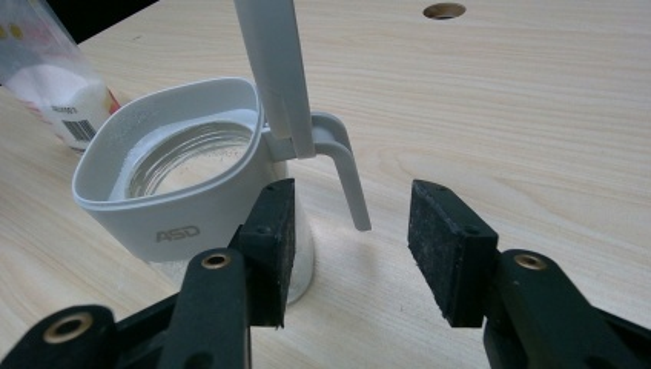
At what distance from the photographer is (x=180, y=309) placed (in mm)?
54

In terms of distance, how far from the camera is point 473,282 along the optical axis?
74 mm

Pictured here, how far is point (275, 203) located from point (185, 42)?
478mm

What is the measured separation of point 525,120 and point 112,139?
272 mm

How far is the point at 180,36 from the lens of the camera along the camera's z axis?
494mm

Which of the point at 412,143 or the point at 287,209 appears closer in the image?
the point at 287,209

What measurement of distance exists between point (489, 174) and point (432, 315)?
108 mm

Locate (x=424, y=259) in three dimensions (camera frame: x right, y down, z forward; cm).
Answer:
(2.7, 2.1, 9.2)

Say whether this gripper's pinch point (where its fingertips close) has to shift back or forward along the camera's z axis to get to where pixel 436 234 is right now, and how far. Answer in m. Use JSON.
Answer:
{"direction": "back", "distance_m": 0.029}

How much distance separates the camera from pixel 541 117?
254mm

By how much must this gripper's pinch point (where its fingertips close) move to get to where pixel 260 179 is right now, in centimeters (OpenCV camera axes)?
(-3.1, -0.8, 0.3)

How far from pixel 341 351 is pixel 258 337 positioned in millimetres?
46

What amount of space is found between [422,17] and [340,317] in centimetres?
36.8

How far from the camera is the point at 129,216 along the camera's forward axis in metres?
0.116

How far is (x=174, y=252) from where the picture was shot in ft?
0.432

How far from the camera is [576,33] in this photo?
0.323m

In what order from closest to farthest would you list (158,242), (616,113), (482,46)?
(158,242), (616,113), (482,46)

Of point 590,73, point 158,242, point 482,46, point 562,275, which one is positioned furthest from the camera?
point 482,46

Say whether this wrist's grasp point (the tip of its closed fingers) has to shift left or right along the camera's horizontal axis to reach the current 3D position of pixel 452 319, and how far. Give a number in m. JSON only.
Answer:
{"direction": "right", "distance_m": 0.021}

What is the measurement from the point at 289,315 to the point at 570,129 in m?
0.234

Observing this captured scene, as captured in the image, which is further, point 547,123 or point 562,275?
point 547,123

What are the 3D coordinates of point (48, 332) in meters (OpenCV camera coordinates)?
(-0.043, 0.023, 0.052)

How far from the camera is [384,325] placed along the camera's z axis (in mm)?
172

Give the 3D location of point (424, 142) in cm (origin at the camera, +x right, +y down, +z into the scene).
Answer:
(7.6, -3.2, 25.7)

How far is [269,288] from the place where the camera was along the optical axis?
0.236 feet

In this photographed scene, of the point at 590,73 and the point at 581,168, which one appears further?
the point at 590,73

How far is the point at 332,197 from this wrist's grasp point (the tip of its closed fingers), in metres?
0.123
